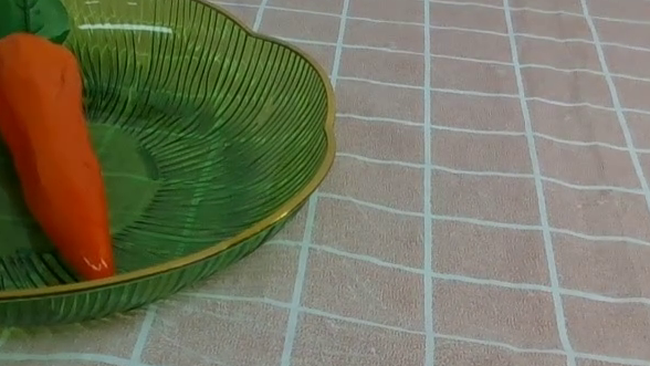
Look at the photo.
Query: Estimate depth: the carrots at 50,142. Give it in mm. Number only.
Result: 383
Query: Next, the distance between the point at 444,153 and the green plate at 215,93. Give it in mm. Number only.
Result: 109
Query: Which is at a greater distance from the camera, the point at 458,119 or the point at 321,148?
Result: point at 458,119
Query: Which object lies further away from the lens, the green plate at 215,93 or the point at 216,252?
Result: green plate at 215,93
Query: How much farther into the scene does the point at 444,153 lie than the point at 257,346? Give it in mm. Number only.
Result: 123
